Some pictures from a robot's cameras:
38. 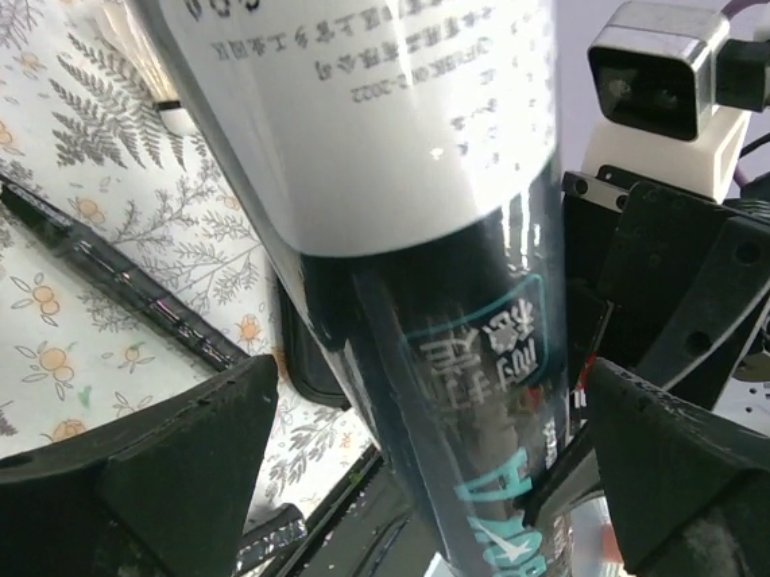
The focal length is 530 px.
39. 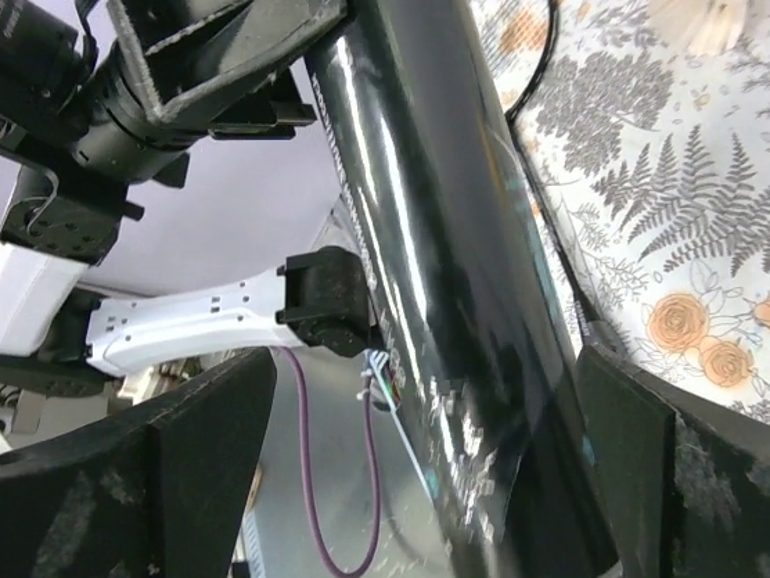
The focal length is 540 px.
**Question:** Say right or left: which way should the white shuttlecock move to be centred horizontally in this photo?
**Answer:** left

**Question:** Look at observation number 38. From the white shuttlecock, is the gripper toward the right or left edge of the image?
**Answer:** right

